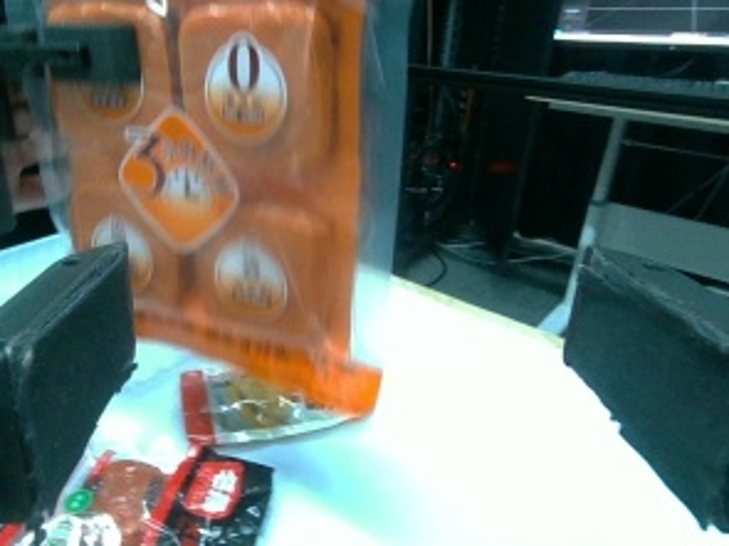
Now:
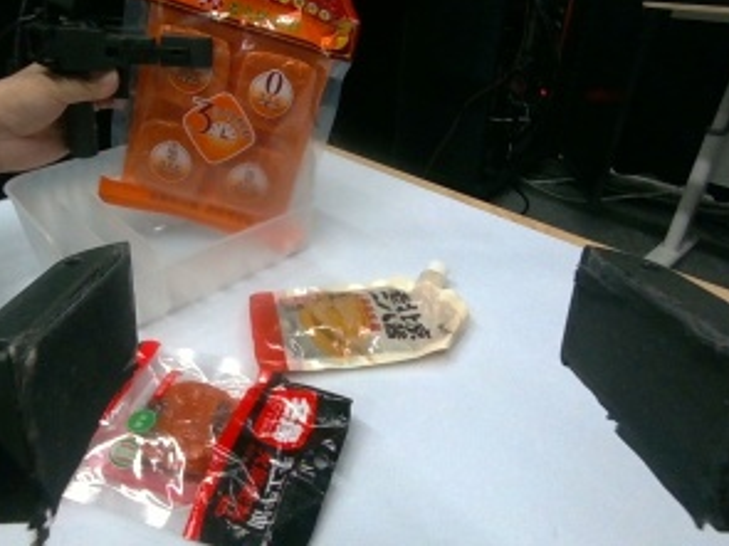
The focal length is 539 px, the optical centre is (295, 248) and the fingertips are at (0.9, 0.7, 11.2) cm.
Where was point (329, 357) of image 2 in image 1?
[254, 429]
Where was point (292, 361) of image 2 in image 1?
[220, 435]
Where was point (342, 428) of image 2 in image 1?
[265, 495]
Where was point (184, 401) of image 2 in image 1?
[118, 479]
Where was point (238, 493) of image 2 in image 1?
out of view
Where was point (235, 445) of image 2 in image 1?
[167, 519]
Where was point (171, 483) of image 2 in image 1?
out of view
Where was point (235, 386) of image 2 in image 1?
[168, 462]
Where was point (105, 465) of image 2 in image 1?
out of view
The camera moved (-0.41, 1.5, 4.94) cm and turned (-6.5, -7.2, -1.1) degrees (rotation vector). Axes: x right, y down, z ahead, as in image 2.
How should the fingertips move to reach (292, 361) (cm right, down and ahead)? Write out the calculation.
Match in image 1: (220, 435)
Lens distortion: small
With the camera's turn undone = (220, 435) rotated by (6.5, 7.2, 1.1) degrees = (287, 367)
Disparity in y = 367 − 361 = 6 px, too small to triangulate
Depth ≈ 36.3 cm
Right of the camera = (x − centre x) × depth / focal length = (292 − 295) × 36.3 / 539 = -0.2 cm
Down from the camera = (y − centre y) × depth / focal length = (361 − 248) × 36.3 / 539 = 7.6 cm
From the fingertips = (right, down, depth) − fingertips = (-0.2, 7.6, 36.3) − (0.9, 0.7, 11.2) = (-1.1, 6.9, 25.1) cm
Is that point where the fingertips would close? no
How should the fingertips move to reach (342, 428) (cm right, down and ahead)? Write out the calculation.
Match in image 1: (265, 495)
Lens distortion: small
With the camera's turn undone = (265, 495) rotated by (6.5, 7.2, 1.1) degrees = (329, 424)
Disparity in x = 329 − 342 = -13 px
Pixels from centre = 329 − 295 = 34 px
Depth = (focal length × move right − pixels from centre × move ahead) / disparity = (539 × (-0.41) − 34 × 4.94) / (-13) = (-220.99 − 167.96) / (-13) = -388.95 / (-13) = 29.9 cm
Right of the camera = (x − centre x) × depth / focal length = (342 − 295) × 29.9 / 539 = 2.6 cm
Down from the camera = (y − centre y) × depth / focal length = (428 − 248) × 29.9 / 539 = 10.0 cm
From the fingertips = (right, down, depth) − fingertips = (2.6, 10.0, 29.9) − (0.9, 0.7, 11.2) = (1.7, 9.3, 18.7) cm
Is that point where the fingertips would close? no
